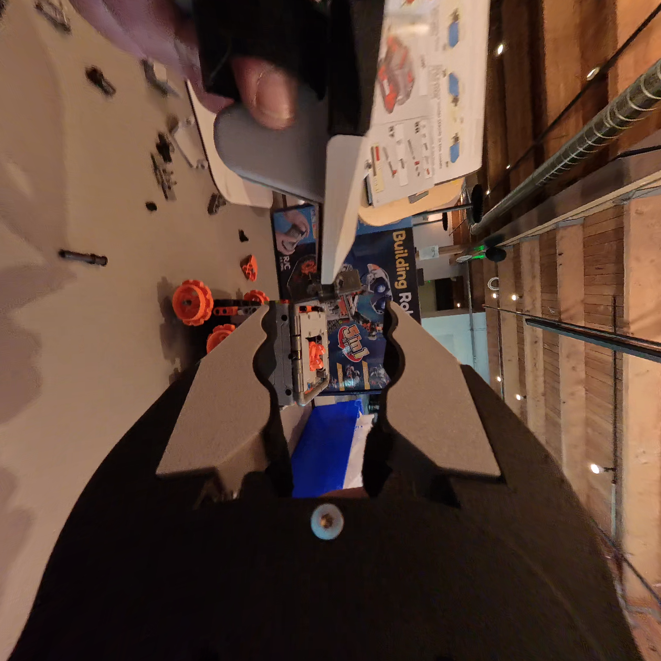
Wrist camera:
Question: Does the point at x=164, y=459 fall at a range of less than 0.1 m from the camera? True or false?
Answer: true

Question: Does the point at x=563, y=52 fall at a range of less than 6 m from the camera? True or false?
Answer: true

Question: Does the point at x=449, y=48 fall at a range of less than 0.2 m from the camera? True or false?
Answer: false

Question: Does the point at x=549, y=179 fall at a range of less than 6 m from the camera? True or false?
Answer: true

Question: Does the point at x=562, y=52 fall at a range of less than 1.4 m from the camera? True or false?
Answer: false

Question: Does the point at x=606, y=457 fall at a range of less than 2 m from the camera? True or false?
Answer: false

